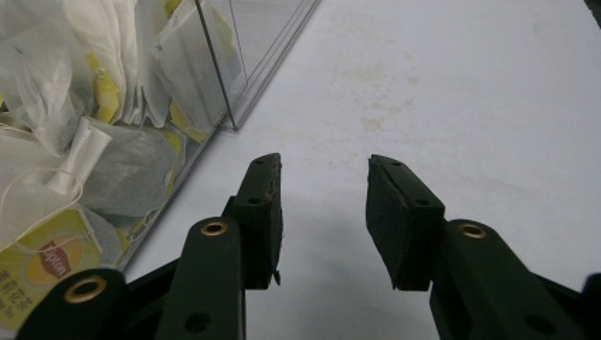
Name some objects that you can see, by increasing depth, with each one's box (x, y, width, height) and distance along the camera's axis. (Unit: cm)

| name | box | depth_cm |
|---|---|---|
| tea bag | [48, 118, 64, 76] | 10.3 |
| tea bag | [61, 0, 65, 123] | 11.6 |
| tea bag | [133, 0, 39, 128] | 12.0 |
| tea bag | [109, 0, 30, 123] | 12.1 |
| tea bag | [81, 120, 96, 97] | 12.3 |
| tea bag | [153, 0, 74, 135] | 13.7 |

